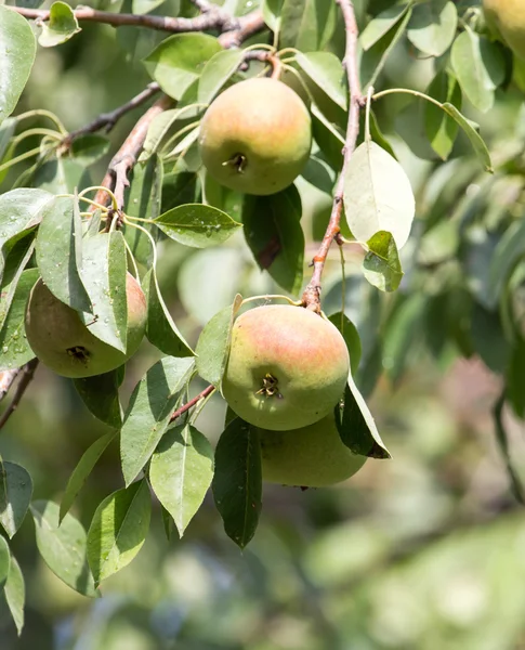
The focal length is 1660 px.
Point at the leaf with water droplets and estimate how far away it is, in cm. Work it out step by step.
Position in the image: (118, 530)
Edge pixels: (96, 584), (144, 479)
Size in pixels = √((144 - 96)² + (584 - 479)²) = 115 px
Actual size ≈ 5.6 cm
Depth = focal length × actual size / size in pixels = 1660 × 5.6 / 115 = 80.8 cm
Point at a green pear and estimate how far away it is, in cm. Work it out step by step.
Position in the image: (285, 367)
Edge pixels: (245, 419), (323, 317)
Size in pixels = √((323 - 245)² + (419 - 317)²) = 128 px
Actual size ≈ 6.0 cm
Depth = focal length × actual size / size in pixels = 1660 × 6.0 / 128 = 77.8 cm
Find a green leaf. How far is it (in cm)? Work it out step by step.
Position in the image: (238, 481)
Edge pixels: (237, 418), (240, 547)
Size in pixels = √((240 - 237)² + (547 - 418)²) = 129 px
Actual size ≈ 6.5 cm
Depth = focal length × actual size / size in pixels = 1660 × 6.5 / 129 = 83.6 cm
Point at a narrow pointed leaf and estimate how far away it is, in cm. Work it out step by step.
Position in the image: (152, 412)
Edge pixels: (126, 483), (175, 358)
Size in pixels = √((175 - 126)² + (483 - 358)²) = 134 px
Actual size ≈ 6.5 cm
Depth = focal length × actual size / size in pixels = 1660 × 6.5 / 134 = 80.5 cm
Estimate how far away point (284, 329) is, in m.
0.783
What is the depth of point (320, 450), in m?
0.847
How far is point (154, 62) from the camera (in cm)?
101.7
